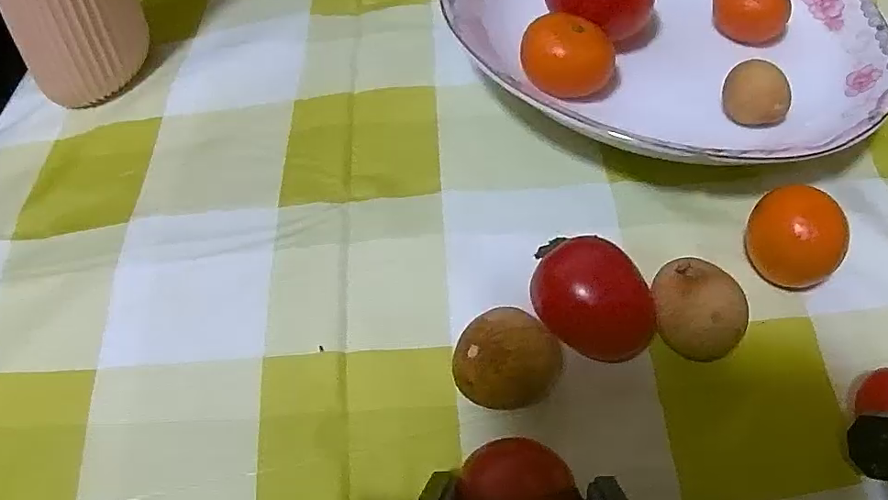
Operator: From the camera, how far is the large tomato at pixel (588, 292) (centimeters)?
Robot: 18.1 cm
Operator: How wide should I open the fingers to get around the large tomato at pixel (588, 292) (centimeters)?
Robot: 3.9 cm
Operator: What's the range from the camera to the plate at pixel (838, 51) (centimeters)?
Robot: 25.3 cm
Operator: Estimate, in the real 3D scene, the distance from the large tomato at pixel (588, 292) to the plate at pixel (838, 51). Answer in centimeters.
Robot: 17.5 cm
